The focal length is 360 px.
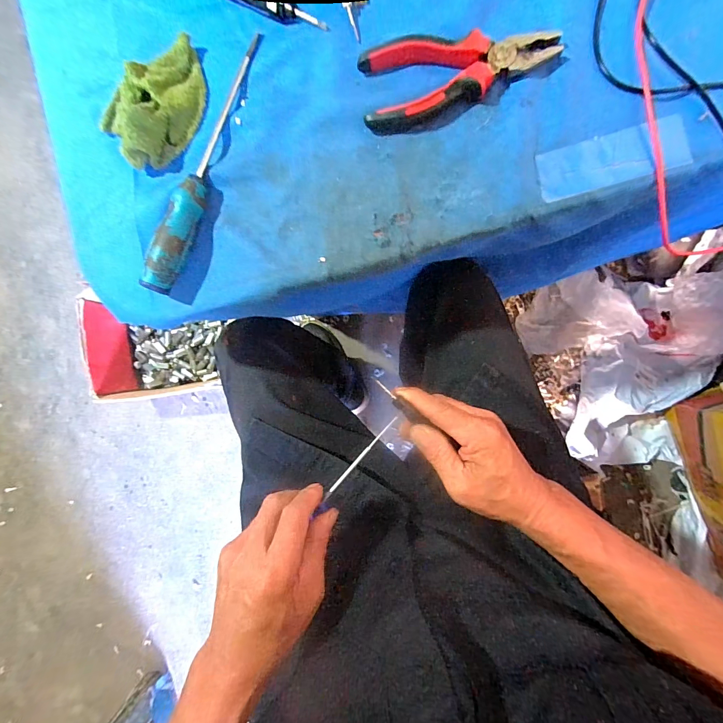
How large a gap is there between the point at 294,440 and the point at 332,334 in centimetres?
55.8

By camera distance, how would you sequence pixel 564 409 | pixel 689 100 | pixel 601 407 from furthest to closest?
1. pixel 564 409
2. pixel 601 407
3. pixel 689 100

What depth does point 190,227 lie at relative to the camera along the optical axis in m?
0.322

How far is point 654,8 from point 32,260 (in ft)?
4.783

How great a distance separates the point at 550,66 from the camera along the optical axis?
298mm

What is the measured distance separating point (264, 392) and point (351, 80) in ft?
1.136

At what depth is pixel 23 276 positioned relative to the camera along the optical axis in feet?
3.510

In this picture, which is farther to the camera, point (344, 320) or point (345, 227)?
point (344, 320)

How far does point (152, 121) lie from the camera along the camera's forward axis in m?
0.316

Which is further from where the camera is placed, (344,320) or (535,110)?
(344,320)

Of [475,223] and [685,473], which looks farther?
[685,473]

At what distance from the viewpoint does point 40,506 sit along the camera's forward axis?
1053mm

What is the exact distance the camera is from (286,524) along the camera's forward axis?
0.269m

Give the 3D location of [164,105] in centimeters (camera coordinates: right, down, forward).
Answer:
(-17.5, -22.7, 32.1)

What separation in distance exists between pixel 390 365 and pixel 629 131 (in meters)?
0.703

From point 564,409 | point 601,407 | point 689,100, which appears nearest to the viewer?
point 689,100

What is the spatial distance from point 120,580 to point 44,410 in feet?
1.751

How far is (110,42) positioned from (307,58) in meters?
0.205

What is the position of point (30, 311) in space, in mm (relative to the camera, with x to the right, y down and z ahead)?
(-1002, -153, 1098)

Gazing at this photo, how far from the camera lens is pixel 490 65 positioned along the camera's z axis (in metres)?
0.292

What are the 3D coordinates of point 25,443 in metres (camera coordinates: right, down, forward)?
(-0.991, 0.240, 1.067)

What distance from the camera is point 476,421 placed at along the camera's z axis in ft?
1.009

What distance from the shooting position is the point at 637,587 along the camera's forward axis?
0.895 ft
